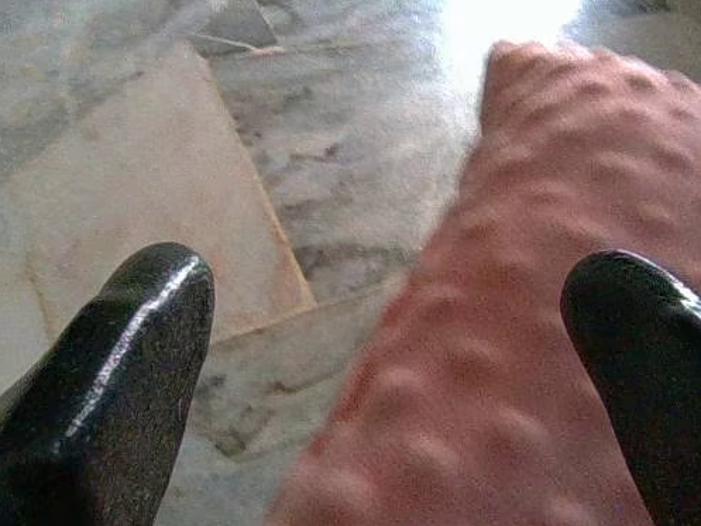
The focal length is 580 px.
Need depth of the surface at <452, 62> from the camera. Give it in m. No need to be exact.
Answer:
0.77
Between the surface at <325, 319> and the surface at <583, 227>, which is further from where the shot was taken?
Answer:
surface at <325, 319>
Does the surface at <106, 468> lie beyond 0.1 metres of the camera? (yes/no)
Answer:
No.
